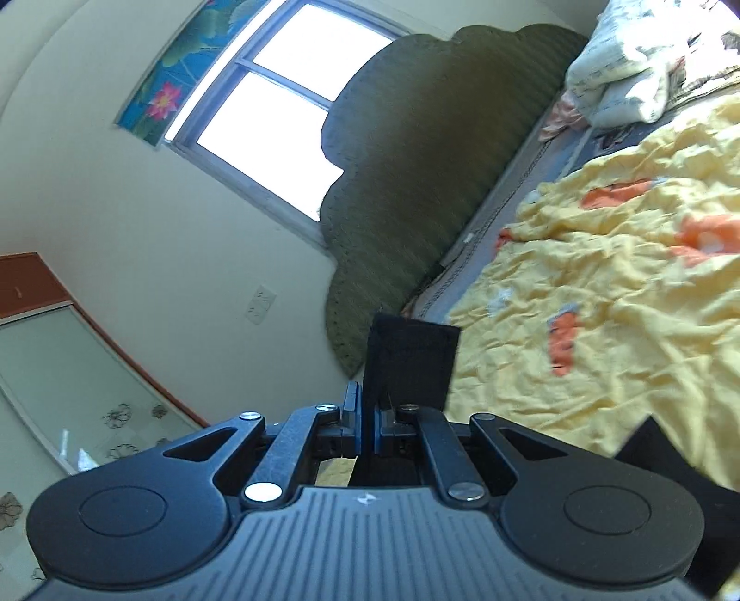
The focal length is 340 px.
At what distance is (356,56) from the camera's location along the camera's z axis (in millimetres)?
1334

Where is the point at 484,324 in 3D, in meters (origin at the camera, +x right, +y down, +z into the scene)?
(0.197, 0.026, 0.551)

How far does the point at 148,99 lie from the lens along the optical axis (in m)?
1.347

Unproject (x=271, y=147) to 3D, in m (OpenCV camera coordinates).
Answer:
(-0.443, -0.762, 1.461)

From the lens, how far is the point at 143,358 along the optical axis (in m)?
1.635

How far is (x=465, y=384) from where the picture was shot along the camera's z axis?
18.87 inches

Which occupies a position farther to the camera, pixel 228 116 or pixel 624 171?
pixel 228 116

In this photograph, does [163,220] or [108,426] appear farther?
[163,220]

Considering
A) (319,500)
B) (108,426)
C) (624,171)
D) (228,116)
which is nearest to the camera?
(319,500)

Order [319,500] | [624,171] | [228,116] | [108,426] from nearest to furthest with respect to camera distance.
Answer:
[319,500]
[624,171]
[108,426]
[228,116]

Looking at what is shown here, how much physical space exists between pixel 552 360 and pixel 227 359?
1566mm

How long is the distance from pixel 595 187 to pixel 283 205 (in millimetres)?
1303

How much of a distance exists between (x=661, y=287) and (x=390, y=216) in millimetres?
1241

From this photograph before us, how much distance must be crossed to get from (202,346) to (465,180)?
1.457 metres

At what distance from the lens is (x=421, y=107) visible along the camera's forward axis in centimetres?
128.5

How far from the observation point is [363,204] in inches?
54.51

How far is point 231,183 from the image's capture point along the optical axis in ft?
4.806

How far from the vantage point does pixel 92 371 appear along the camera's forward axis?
1363mm

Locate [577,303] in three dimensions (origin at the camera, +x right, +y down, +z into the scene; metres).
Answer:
(0.234, -0.006, 0.332)

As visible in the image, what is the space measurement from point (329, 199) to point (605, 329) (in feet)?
4.194

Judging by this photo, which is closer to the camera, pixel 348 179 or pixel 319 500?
pixel 319 500

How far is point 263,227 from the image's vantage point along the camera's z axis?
1.485 metres

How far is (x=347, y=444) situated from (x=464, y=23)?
1879 millimetres
